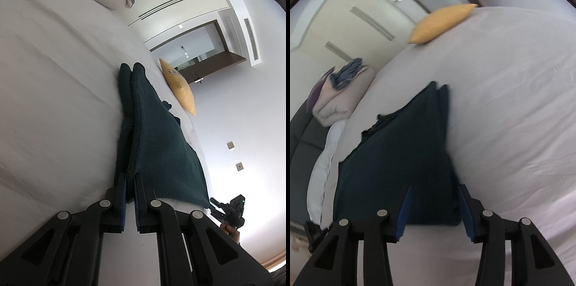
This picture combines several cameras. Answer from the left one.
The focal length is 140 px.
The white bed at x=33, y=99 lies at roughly 8cm from the camera.
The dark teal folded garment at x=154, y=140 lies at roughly 18cm from the camera.
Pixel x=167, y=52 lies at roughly 292cm from the camera.
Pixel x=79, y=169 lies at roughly 10cm from the camera.
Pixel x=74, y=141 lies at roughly 10cm from the camera.
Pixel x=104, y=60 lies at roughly 21cm from the camera.
